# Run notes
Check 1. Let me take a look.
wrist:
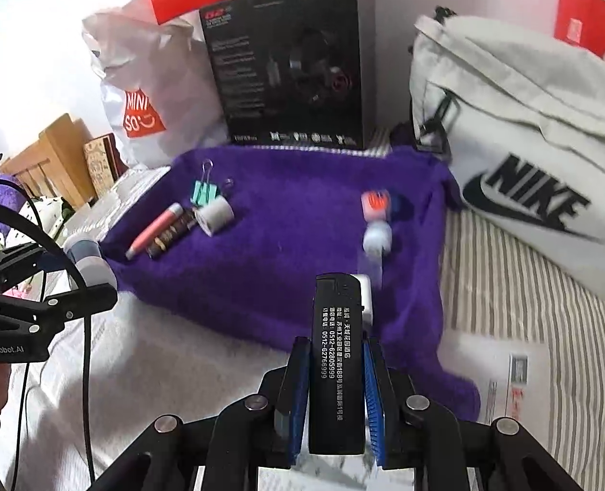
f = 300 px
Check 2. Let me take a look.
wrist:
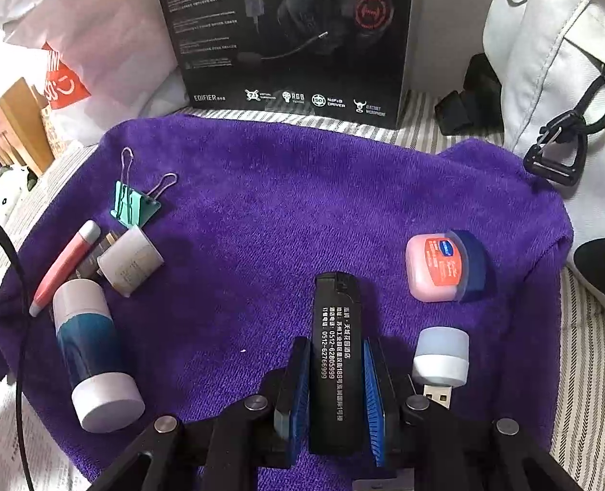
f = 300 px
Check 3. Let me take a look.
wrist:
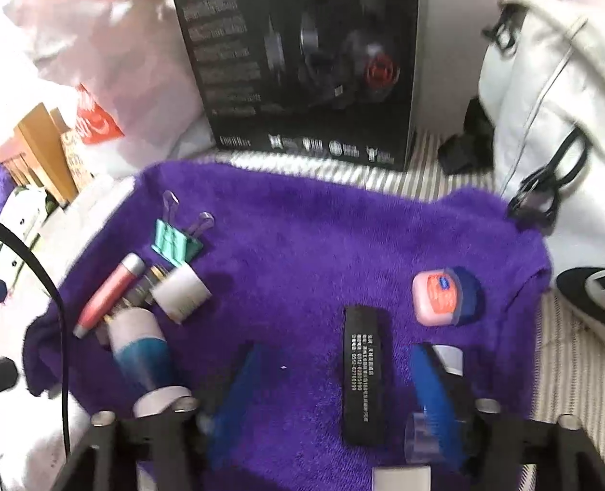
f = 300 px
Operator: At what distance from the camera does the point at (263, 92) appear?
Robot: About 24.5 centimetres.
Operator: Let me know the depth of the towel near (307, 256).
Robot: About 20.6 centimetres.
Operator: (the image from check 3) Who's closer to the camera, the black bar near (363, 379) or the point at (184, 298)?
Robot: The black bar near (363, 379).
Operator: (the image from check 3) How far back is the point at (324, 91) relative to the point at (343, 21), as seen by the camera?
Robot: About 5.5 centimetres.
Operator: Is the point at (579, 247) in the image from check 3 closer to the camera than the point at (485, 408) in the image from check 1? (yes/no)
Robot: Yes.
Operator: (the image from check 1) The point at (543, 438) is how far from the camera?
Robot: About 11.5 centimetres.
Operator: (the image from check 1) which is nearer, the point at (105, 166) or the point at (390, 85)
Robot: The point at (390, 85).
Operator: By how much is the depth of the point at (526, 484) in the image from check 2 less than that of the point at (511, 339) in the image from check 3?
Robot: 9.4 centimetres.
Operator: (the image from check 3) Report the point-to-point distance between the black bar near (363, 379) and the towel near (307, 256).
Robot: About 9.5 centimetres.
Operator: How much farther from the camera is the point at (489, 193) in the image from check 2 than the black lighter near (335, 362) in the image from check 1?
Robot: 2.3 centimetres.
